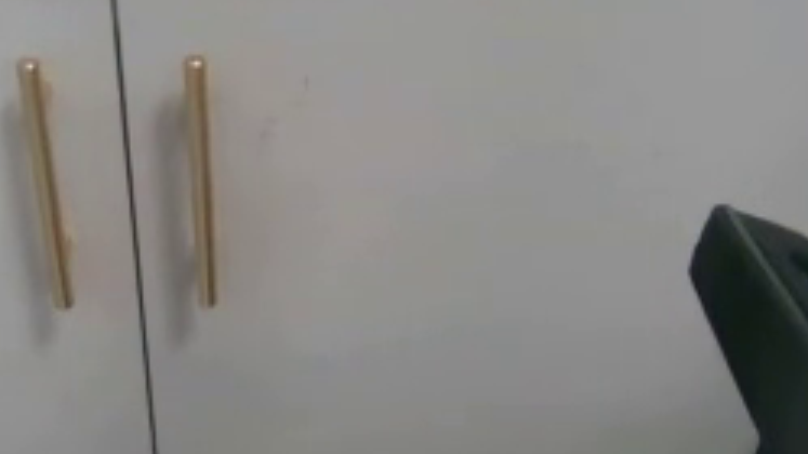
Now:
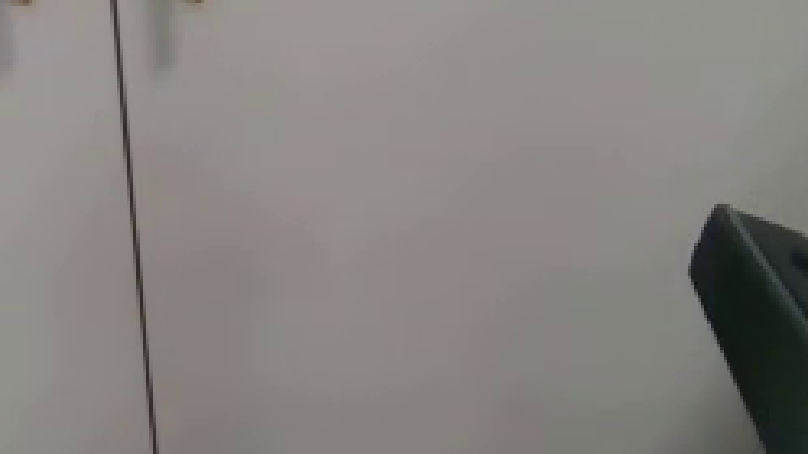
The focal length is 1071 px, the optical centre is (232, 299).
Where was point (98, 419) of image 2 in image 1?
out of view
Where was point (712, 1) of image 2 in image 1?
[645, 287]
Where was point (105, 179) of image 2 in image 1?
[130, 417]
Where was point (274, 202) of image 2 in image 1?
[274, 432]
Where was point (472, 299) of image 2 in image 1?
out of view
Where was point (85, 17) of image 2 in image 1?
[115, 302]
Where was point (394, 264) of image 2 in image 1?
out of view
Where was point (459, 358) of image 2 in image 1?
out of view
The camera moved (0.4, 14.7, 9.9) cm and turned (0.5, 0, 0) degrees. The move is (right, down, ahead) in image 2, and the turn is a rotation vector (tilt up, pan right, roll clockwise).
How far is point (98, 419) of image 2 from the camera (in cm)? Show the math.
In image 1: out of view, so can't triangulate
Depth: about 70.1 cm
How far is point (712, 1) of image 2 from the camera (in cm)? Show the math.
In image 1: (645, 287)
Lens distortion: small
With the camera's turn undone = (645, 287) rotated by (-0.5, 0, 0) degrees = (645, 296)
Shift in y = 296 - 1 = 295 px
Pixels from centre = 296 - 299 = -3 px
Depth = (focal length * move down - pixels from centre * move ahead) / shift = (1071 * 14.7 - (-3) * 9.9) / 295 = (15743.7 - (-29.7)) / 295 = 15773.4 / 295 = 53.5 cm
